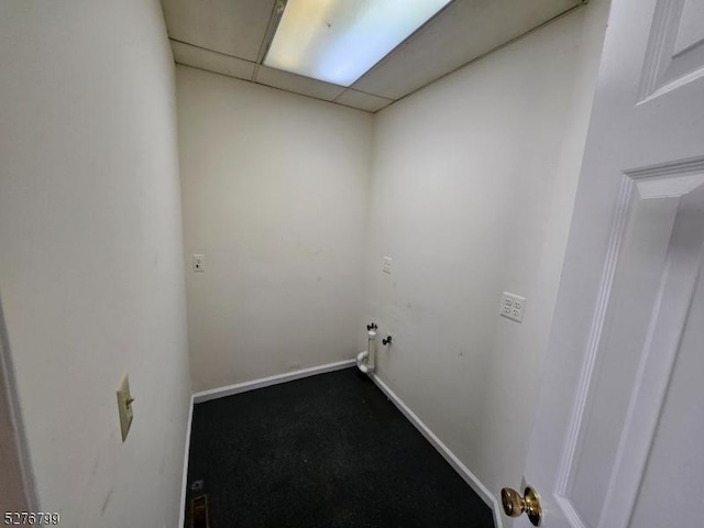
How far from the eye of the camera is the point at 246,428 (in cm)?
195

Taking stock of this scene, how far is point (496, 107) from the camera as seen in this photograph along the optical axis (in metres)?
1.41

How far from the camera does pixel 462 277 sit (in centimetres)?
163

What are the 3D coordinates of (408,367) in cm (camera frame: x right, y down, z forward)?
(44, 80, 211)

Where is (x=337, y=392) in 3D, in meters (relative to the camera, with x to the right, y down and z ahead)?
(-0.13, 1.12, 2.39)

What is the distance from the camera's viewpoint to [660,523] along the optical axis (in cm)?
38

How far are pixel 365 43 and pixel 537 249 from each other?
135 centimetres

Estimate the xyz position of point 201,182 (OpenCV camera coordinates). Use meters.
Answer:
(-1.05, -0.57, 1.92)

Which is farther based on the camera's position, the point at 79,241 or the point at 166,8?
the point at 166,8

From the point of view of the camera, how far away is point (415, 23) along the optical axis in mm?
1257

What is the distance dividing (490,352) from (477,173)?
3.25ft

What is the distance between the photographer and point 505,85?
53.7 inches

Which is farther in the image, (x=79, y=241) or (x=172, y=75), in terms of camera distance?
(x=172, y=75)

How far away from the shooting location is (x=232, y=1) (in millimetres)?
1190

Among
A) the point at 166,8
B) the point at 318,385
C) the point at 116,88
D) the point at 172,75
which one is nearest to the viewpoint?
the point at 116,88

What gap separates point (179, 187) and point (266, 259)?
77 cm

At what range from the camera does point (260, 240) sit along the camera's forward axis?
2182 mm

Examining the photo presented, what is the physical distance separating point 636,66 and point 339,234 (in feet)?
6.85

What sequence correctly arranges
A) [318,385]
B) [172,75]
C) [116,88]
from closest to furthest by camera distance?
1. [116,88]
2. [172,75]
3. [318,385]

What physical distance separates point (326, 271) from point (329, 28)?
5.51 feet

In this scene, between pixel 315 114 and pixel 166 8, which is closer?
pixel 166 8

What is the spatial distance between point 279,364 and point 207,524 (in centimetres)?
117

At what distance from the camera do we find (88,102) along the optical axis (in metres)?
0.50
